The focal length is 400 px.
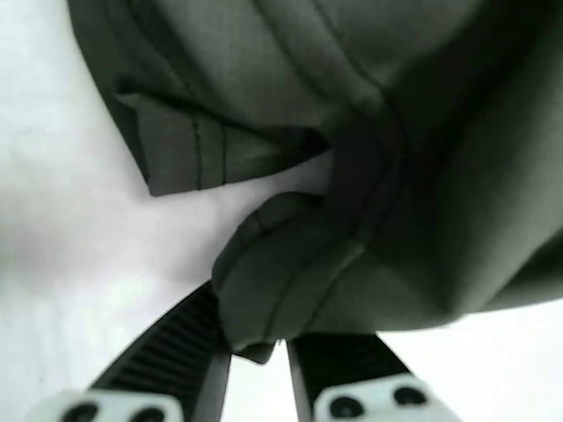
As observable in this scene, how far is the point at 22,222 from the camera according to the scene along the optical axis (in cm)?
11.4

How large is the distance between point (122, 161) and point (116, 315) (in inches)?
2.00

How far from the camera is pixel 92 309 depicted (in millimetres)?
125

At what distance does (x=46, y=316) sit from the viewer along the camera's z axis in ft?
0.41

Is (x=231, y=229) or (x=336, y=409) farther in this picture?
(x=231, y=229)

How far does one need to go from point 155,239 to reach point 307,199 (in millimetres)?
46

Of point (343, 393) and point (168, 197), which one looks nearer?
point (343, 393)

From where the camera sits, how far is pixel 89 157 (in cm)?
10.7

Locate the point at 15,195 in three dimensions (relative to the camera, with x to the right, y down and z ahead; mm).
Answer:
(-74, -4, 111)

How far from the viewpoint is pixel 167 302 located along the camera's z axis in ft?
0.41

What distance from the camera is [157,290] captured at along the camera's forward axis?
0.12m

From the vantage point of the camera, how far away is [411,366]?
13.3cm

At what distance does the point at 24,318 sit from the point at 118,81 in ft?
0.28

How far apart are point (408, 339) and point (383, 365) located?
2.01 inches

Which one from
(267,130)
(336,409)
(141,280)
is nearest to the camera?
(336,409)

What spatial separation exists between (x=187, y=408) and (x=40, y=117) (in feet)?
0.27

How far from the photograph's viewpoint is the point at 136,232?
0.12 meters

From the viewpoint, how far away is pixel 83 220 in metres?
0.11

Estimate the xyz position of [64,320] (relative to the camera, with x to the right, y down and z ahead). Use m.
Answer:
(-0.069, 0.035, 0.127)

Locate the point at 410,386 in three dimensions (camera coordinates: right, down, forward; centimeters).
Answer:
(2.4, 3.3, 7.6)

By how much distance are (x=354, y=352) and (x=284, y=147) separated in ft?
0.17

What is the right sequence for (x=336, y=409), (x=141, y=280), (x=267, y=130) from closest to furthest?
(x=336, y=409), (x=267, y=130), (x=141, y=280)

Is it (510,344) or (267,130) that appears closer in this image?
(267,130)
